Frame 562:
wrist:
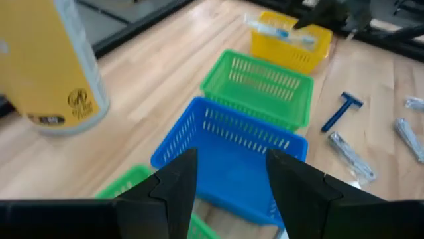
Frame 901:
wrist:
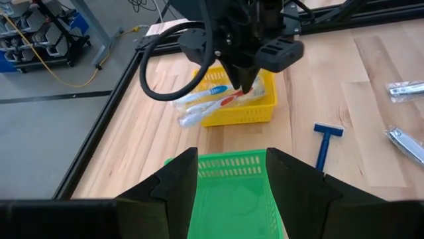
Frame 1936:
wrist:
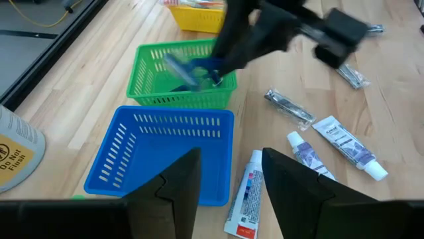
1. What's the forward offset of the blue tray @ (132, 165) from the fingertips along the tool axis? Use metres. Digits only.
0.157
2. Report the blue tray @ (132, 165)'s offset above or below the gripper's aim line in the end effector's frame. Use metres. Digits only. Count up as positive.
-0.101
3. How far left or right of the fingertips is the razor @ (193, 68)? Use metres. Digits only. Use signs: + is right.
-0.028
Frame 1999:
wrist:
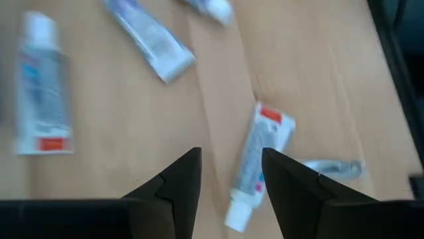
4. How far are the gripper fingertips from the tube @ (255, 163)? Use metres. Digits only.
0.068
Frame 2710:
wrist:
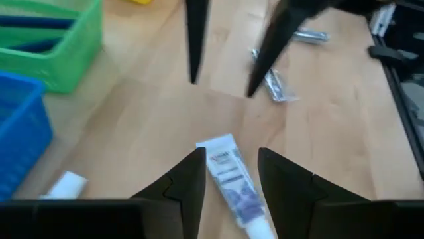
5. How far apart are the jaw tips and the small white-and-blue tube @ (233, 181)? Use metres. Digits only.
0.071
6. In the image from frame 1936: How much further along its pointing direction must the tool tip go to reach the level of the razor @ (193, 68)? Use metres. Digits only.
0.085
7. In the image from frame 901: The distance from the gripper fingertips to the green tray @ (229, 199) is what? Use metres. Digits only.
0.224
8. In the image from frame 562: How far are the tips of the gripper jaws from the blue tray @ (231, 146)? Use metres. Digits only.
0.198
